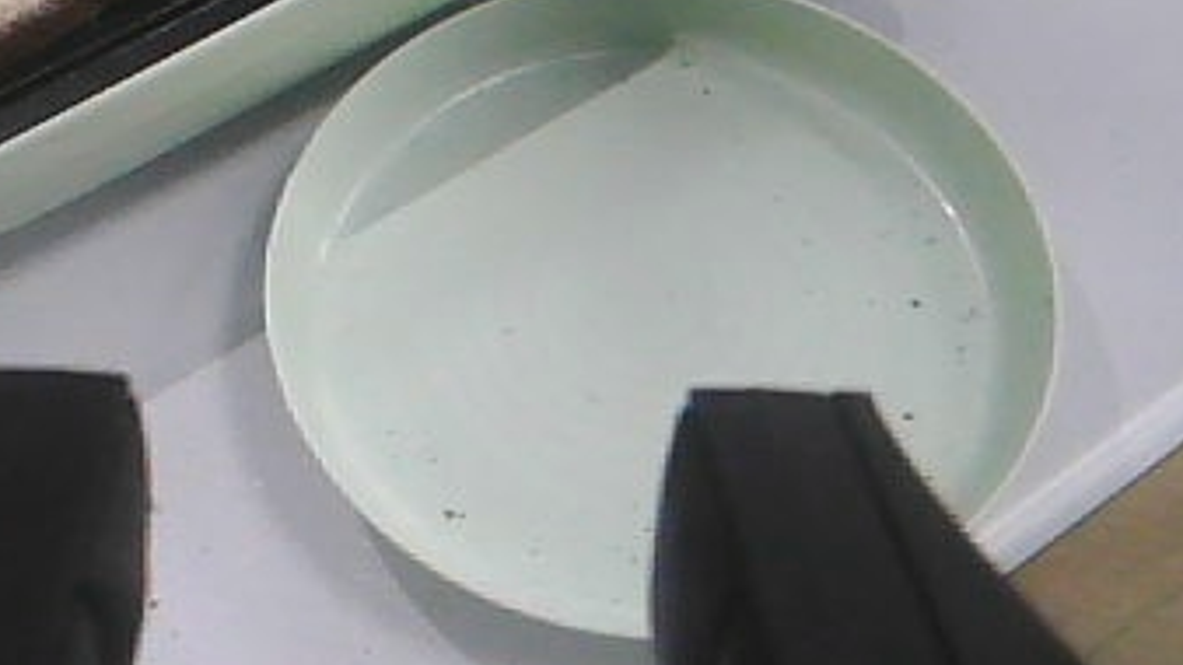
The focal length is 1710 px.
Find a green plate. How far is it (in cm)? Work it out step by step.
Pixel: (607, 197)
Edges: (296, 415), (1005, 163)
Size in pixels = sqrt((1005 - 296)^2 + (415 - 163)^2) = 752 px
Real size: about 18.4 cm
Depth = focal length * real size / size in pixels = 1710 * 18.4 / 752 = 41.8 cm
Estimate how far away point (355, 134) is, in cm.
44.6
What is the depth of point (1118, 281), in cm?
42.1
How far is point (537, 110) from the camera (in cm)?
45.9
